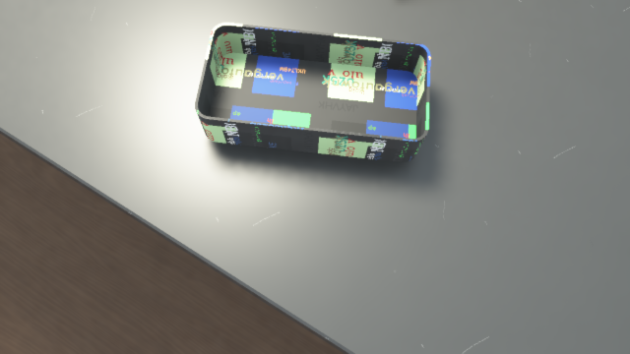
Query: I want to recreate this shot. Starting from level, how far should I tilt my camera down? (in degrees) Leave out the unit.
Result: 68
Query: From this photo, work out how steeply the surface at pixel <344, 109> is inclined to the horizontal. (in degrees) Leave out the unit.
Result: 0
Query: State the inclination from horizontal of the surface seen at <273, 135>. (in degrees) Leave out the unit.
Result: 90
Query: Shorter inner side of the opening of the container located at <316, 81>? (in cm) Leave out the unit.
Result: 8
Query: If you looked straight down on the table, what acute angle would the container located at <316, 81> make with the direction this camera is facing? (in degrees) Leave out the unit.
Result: 87
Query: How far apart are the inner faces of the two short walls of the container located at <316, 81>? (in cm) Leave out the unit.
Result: 16
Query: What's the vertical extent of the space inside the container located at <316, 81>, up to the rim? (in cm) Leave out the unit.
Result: 4
